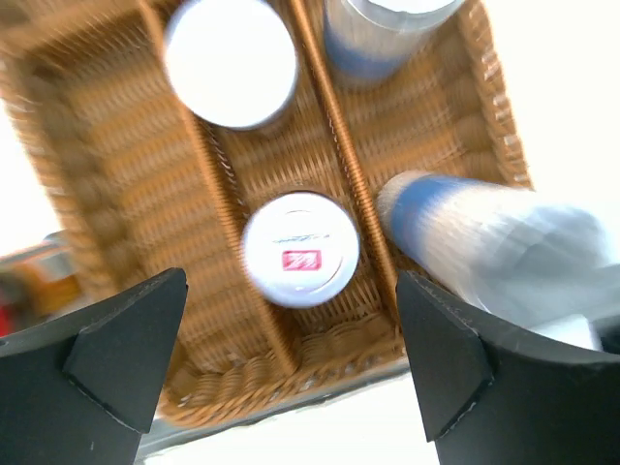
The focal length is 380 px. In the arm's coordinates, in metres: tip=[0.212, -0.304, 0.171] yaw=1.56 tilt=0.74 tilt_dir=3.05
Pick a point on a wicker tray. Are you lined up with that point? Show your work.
Wicker tray: pixel (153, 189)
Where the gripper would land if lowered straight down: (286, 252)
Offset right in the picture ≈ -0.099 m
Offset up in the picture ≈ 0.032 m
Picture right, in the arm's axes = (cos(yaw), sin(yaw)) = (cos(1.56), sin(1.56)) = (0.011, 1.000)
Picture up, in the arm's axes = (-sin(yaw), cos(yaw)) = (-1.000, 0.011)
Move = offset right × picture right + offset up × picture up = -0.099 × (0.011, 1.000) + 0.032 × (-1.000, 0.011) = (-0.033, -0.099) m
Target = tip + move = (0.212, -0.304) + (-0.033, -0.099) = (0.179, -0.403) m
Distance to move = √((-0.033)² + (-0.099)²) = 0.104 m
Lined up (within 0.02 m)? 0.104 ≥ 0.02, so no
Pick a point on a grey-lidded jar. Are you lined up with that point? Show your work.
Grey-lidded jar: pixel (371, 36)
Where the gripper would land if lowered straight down: (286, 252)
Offset right in the picture ≈ 0.037 m
Offset up in the picture ≈ 0.099 m
Picture right, in the arm's axes = (cos(yaw), sin(yaw)) = (cos(1.56), sin(1.56)) = (0.011, 1.000)
Picture up, in the arm's axes = (-sin(yaw), cos(yaw)) = (-1.000, 0.011)
Move = offset right × picture right + offset up × picture up = 0.037 × (0.011, 1.000) + 0.099 × (-1.000, 0.011) = (-0.099, 0.038) m
Target = tip + move = (0.212, -0.304) + (-0.099, 0.038) = (0.113, -0.266) m
Distance to move = √((-0.099)² + 0.038²) = 0.106 m
Lined up (within 0.02 m)? 0.106 ≥ 0.02, so no
